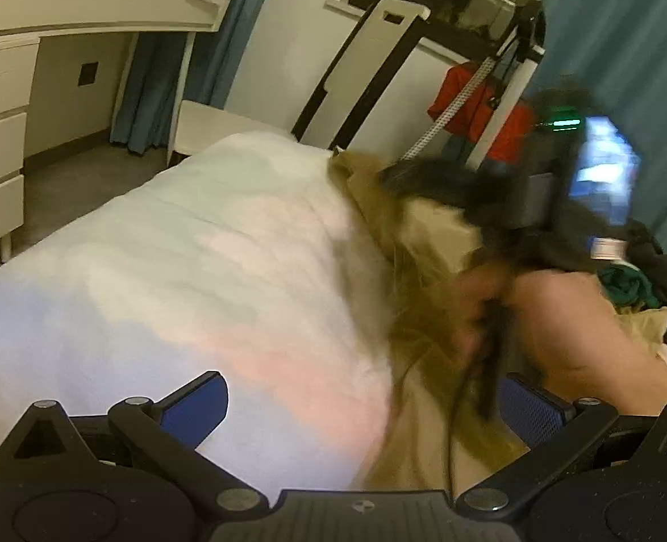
Tell me how far into the scene the bed at pixel x=162, y=276 sits, measured from the camera. In inches, please. Digits only. Answer: 10.5
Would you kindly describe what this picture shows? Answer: A gripper's jaws are in the foreground of a bedroom scene, with a pastel-coloured bed, some bunched tan fabric, and a blurred hand holding a dark device with a lit screen.
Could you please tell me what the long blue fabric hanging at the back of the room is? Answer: It appears to be a curtain.
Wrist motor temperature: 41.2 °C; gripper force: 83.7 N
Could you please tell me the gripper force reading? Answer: The gripper force reading is 83.7 N.
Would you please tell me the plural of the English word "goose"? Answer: Geese
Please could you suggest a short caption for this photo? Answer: A gripper's view of a pastel bed as a hand holds up a dark device.
Has the spot at x=412, y=128 got more than 80 in of space between it and the camera? Answer: No.
